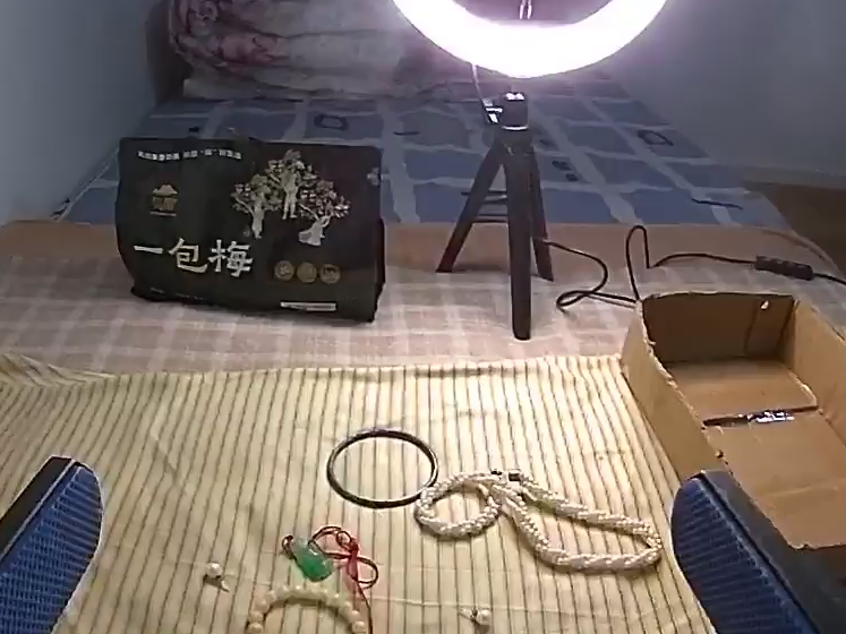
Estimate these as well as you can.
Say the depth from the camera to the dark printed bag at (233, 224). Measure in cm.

Roughly 58.4 cm.

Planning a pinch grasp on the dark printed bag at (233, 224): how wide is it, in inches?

5.7 in or so.

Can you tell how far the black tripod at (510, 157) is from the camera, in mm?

It's about 577 mm away.

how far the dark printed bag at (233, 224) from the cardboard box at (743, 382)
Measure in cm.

The distance is about 44.4 cm.

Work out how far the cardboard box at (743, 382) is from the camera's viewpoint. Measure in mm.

Approximately 506 mm.

